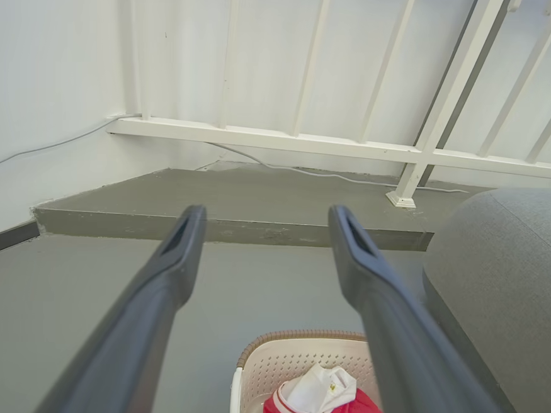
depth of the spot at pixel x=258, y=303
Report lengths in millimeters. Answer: Estimated at 667 millimeters.
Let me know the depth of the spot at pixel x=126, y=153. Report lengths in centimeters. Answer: The camera is 79 centimeters from the spot at pixel x=126, y=153.
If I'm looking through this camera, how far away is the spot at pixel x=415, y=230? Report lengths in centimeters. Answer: I'd say 88 centimeters.
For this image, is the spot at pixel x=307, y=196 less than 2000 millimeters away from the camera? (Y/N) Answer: Y
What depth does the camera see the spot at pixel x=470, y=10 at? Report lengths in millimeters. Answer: Estimated at 889 millimeters.
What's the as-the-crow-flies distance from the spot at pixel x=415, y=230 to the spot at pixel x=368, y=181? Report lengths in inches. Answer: The distance is about 10 inches.
